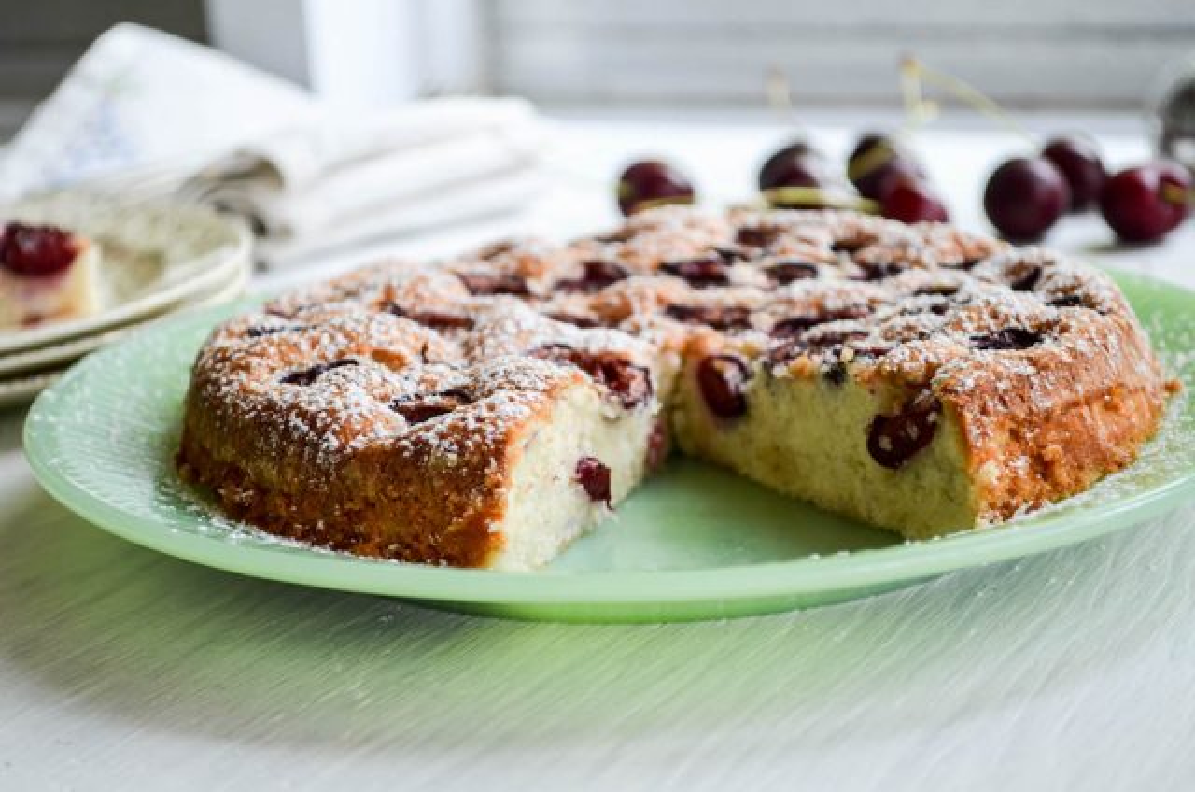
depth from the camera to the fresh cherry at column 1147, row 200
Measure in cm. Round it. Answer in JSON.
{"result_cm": 62}

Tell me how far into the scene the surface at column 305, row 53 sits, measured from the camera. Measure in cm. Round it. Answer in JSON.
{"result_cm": 81}

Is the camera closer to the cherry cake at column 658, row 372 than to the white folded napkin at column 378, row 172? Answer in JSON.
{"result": true}

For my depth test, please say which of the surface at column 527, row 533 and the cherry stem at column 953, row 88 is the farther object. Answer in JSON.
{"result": "cherry stem at column 953, row 88"}

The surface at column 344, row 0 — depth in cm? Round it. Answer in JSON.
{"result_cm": 83}

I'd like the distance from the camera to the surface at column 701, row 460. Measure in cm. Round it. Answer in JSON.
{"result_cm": 50}

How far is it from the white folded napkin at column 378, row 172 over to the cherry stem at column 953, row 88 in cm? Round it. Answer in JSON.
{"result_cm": 17}

